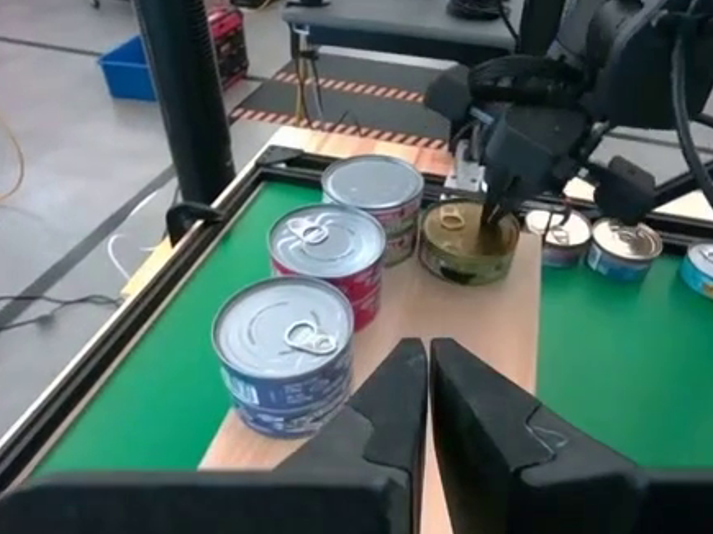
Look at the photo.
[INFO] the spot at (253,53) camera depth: 134.8in
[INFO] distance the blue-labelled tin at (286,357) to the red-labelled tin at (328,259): 3.6in
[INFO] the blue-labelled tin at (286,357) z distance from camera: 12.0in
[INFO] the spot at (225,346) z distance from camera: 12.3in
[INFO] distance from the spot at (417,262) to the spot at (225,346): 8.1in
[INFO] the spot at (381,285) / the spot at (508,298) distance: 4.3in
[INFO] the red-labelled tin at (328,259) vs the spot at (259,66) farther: the spot at (259,66)
